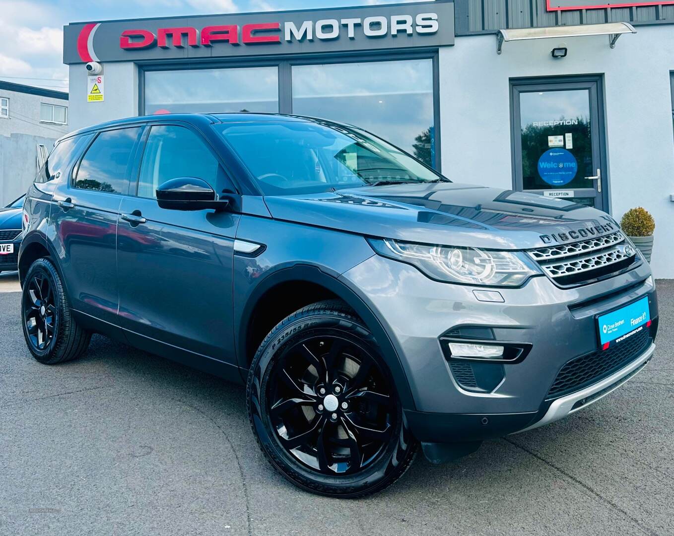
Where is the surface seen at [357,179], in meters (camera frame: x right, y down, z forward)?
(0.10, -0.45, 3.24)

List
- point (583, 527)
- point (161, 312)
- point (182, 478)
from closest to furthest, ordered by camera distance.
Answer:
1. point (583, 527)
2. point (182, 478)
3. point (161, 312)

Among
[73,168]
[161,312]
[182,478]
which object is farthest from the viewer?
[73,168]

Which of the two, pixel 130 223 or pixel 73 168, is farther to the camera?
pixel 73 168

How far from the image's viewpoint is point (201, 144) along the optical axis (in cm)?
327

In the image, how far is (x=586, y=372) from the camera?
2.33 metres

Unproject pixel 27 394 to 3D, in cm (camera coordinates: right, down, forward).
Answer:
(-187, 76, 381)

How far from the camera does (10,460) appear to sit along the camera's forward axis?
2.86m

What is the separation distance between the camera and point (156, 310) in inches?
129

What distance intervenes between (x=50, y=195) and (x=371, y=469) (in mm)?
3190

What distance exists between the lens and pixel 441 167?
904cm

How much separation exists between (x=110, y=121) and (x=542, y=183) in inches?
250

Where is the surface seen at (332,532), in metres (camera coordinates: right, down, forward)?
(-0.02, 0.93, 2.22)

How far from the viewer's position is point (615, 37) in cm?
851

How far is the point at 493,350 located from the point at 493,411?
0.69 feet

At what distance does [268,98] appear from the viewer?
971 centimetres

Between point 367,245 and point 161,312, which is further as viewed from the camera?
point 161,312

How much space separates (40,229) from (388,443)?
3.18 meters

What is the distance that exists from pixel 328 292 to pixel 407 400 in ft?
1.94

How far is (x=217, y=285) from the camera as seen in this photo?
2.90m

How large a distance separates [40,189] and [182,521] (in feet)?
10.5

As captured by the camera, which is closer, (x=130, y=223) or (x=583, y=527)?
(x=583, y=527)

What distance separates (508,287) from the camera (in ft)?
7.14
